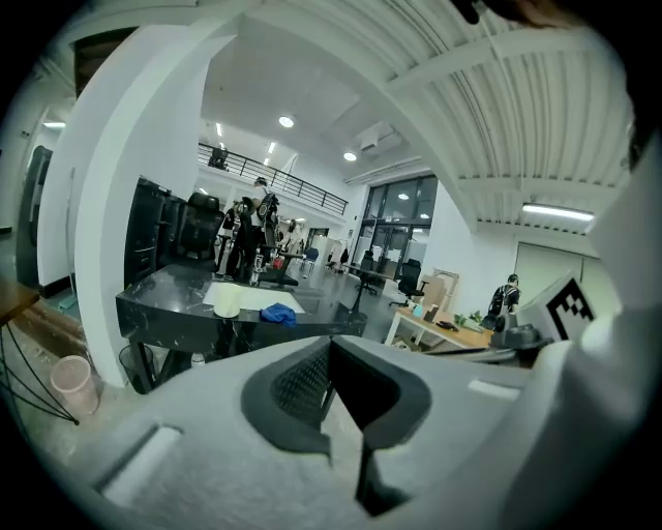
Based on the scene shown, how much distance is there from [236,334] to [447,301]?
14.613 ft

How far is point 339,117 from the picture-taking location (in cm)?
416.6

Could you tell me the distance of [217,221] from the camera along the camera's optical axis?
1.461 m

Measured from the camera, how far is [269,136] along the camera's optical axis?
4837 mm

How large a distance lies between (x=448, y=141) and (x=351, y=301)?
3.198m

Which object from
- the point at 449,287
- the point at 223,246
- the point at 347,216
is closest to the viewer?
the point at 223,246

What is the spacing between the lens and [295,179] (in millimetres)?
6153

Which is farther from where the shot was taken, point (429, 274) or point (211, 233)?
point (429, 274)

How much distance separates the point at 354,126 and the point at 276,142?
2.997 metres

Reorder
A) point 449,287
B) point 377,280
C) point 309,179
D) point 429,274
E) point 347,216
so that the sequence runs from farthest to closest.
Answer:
point 347,216 → point 309,179 → point 377,280 → point 429,274 → point 449,287

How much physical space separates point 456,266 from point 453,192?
227.1cm

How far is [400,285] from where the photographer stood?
3440 millimetres

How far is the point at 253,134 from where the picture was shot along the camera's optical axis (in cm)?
459.4

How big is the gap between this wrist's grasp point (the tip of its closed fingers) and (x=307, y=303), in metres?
0.727

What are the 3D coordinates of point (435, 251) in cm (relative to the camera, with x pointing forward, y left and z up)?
(395.1, -300.4, 30.2)

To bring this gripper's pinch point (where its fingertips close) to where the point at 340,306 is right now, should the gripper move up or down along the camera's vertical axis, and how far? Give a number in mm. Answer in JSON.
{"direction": "down", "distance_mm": 208}

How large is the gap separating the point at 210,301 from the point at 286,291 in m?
0.466

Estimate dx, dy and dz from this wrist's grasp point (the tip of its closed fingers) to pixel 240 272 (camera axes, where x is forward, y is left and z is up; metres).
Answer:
(1.198, 0.828, -0.048)

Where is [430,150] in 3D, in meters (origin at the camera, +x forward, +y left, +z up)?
(1.423, -1.183, 1.312)

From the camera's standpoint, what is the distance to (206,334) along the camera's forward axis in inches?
15.48

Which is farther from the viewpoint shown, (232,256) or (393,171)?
(393,171)

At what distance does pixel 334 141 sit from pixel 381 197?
3083 millimetres

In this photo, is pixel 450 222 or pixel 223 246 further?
pixel 450 222

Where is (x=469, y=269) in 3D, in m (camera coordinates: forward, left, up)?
(3.148, -3.464, -0.201)

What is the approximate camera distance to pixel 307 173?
6.340 m

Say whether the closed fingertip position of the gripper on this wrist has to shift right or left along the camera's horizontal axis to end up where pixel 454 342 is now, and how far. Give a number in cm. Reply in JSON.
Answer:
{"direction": "right", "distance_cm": 104.9}

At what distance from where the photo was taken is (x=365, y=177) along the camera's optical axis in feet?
21.154
